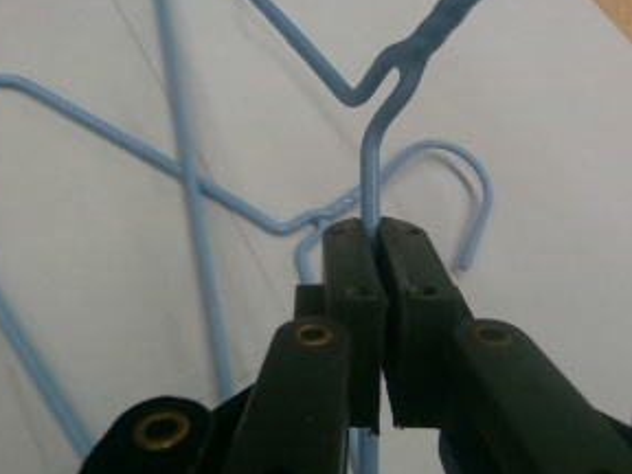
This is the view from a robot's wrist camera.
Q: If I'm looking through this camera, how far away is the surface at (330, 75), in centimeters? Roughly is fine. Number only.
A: 24
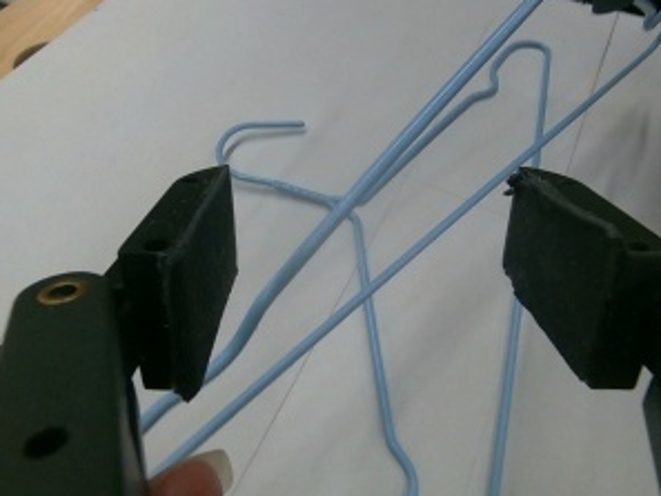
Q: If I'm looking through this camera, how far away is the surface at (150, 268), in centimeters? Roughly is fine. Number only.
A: 8
